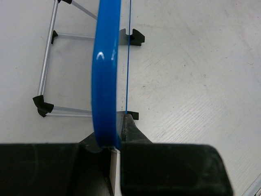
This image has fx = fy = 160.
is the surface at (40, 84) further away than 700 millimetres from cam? No.
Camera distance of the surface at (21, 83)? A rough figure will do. Approximately 281 millimetres.
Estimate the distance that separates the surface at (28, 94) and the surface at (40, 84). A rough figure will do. Approximately 26 millimetres.
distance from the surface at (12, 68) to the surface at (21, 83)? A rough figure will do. Approximately 33 millimetres.
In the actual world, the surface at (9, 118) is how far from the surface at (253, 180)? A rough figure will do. Approximately 449 millimetres.
